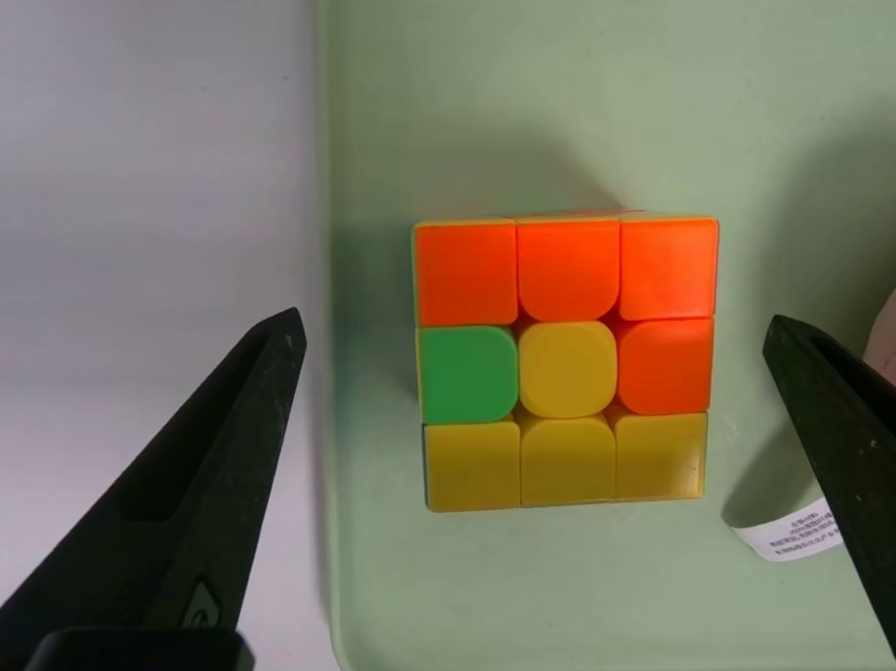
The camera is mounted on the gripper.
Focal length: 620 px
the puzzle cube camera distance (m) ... 0.117
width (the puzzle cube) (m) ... 0.056
